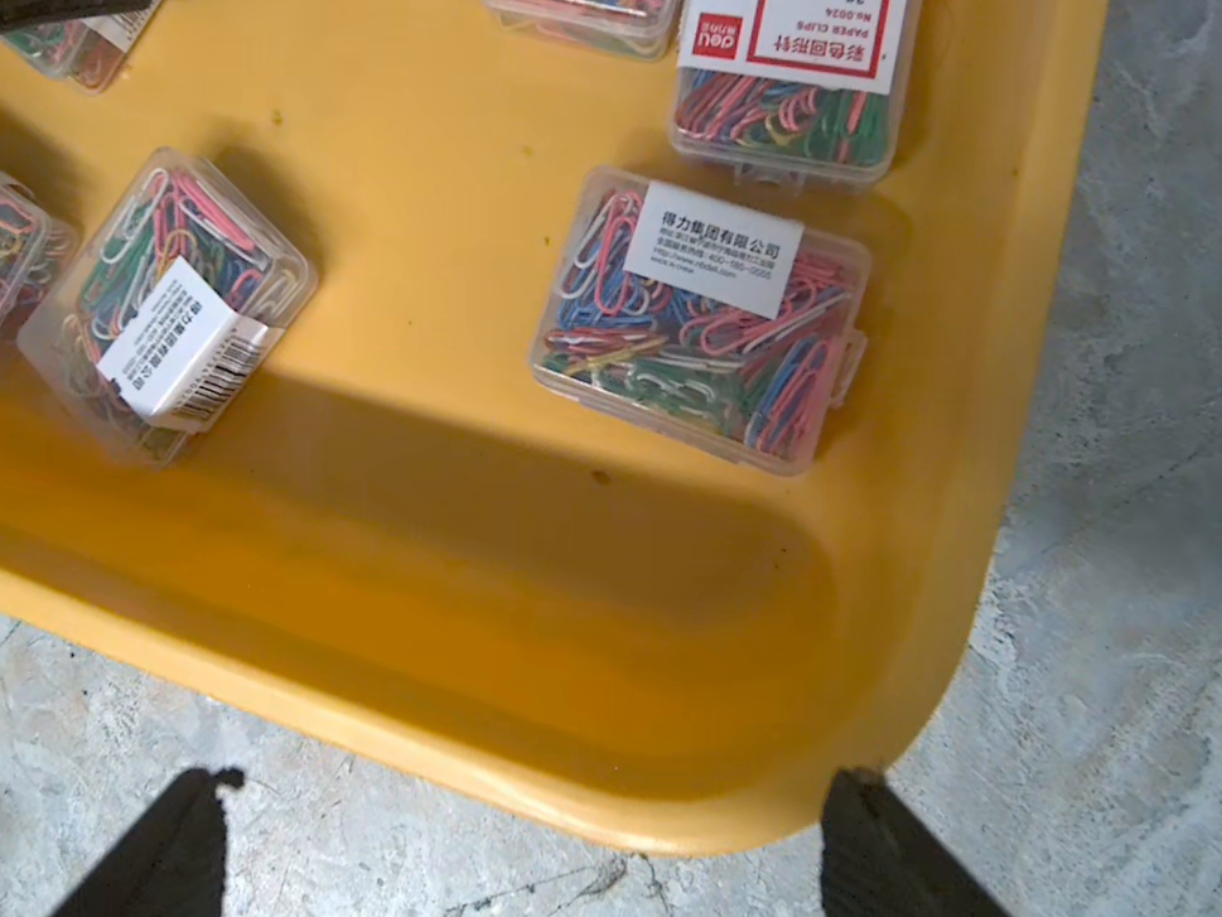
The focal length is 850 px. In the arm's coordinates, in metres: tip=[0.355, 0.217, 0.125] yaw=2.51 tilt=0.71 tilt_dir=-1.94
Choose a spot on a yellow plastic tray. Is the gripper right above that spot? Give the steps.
Yellow plastic tray: at (611, 628)
Spot straight below the gripper: (596, 705)
Offset right in the picture ~ -0.002 m
Offset up in the picture ~ 0.010 m
Picture right, in the arm's axes = (cos(yaw), sin(yaw)) = (cos(2.51), sin(2.51)) = (-0.807, 0.590)
Picture up, in the arm's axes = (-sin(yaw), cos(yaw)) = (-0.590, -0.807)
Move = offset right * picture right + offset up * picture up = -0.002 * (-0.807, 0.590) + 0.010 * (-0.590, -0.807) = (-0.004, -0.009) m
Target = tip + move = (0.355, 0.217) + (-0.004, -0.009) = (0.351, 0.208) m
Length of the move = sqrt((-0.004)**2 + (-0.009)**2) = 0.010 m
Lined up (within 0.02 m)? 0.010 < 0.02, so yes
